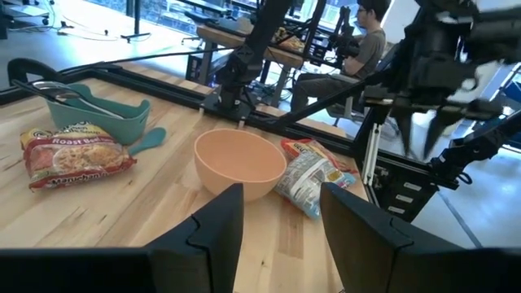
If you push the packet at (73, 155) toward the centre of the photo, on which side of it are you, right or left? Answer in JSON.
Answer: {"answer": "left"}
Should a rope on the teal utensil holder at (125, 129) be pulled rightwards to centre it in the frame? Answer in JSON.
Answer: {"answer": "yes"}
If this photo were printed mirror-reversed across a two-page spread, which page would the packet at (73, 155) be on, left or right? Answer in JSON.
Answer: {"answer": "right"}
